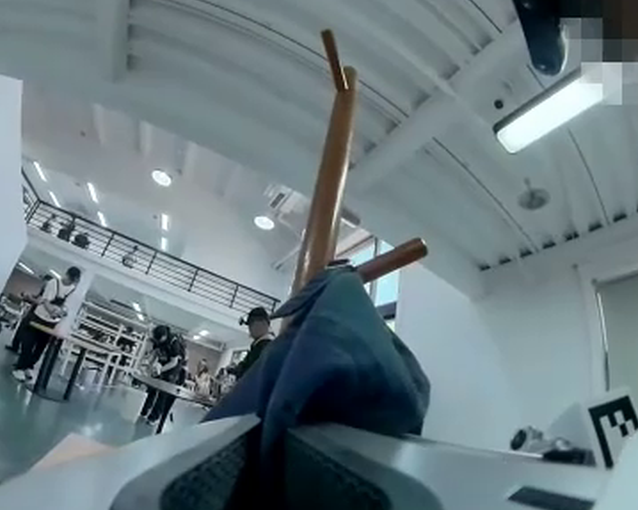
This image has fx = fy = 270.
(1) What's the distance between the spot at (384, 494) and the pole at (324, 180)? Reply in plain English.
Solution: The real-world distance between the spot at (384, 494) and the pole at (324, 180) is approximately 0.26 m.
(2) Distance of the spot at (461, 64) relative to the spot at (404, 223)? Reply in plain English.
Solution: The distance separating the spot at (404, 223) and the spot at (461, 64) is roughly 1.29 m.
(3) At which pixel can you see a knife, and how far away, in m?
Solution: I can't answer that: there isn't a knife in the photo.
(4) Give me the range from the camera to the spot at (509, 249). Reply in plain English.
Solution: The spot at (509, 249) lies at roughly 2.50 m from the camera.
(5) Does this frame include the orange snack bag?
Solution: no
